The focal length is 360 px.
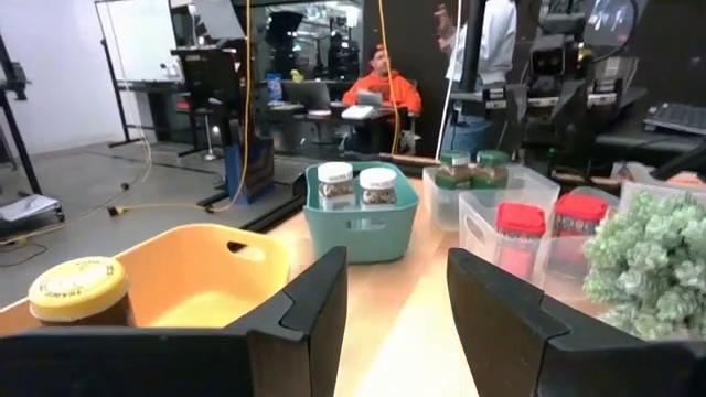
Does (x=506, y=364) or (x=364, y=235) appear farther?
(x=364, y=235)

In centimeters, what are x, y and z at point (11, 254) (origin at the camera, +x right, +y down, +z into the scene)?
(-206.5, 31.3, 211.9)

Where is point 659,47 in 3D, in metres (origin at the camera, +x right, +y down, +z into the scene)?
(2.149, -1.094, 2.508)

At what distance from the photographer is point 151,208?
2760 millimetres

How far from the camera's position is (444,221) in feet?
1.752

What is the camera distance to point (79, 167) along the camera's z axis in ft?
12.589

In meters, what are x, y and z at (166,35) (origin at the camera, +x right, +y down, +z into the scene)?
(-2.068, -1.809, 3.847)

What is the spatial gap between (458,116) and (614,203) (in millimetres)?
705

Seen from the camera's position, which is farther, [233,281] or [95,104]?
[95,104]

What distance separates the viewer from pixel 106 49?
12.969 feet

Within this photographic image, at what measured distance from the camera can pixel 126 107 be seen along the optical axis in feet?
13.983

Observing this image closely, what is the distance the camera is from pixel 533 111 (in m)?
0.533

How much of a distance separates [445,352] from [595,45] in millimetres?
1212

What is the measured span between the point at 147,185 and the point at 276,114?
176.9 centimetres

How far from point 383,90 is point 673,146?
249.2cm

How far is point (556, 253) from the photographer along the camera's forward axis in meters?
0.344

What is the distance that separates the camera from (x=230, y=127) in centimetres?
271.9

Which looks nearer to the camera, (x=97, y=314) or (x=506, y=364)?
(x=506, y=364)

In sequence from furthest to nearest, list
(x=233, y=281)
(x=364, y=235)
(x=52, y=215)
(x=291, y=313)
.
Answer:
(x=52, y=215)
(x=364, y=235)
(x=233, y=281)
(x=291, y=313)

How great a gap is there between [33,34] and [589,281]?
16.149 feet

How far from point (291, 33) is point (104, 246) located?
2.768 metres

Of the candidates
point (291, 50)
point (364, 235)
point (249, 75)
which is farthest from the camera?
point (291, 50)

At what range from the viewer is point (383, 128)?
2433 mm
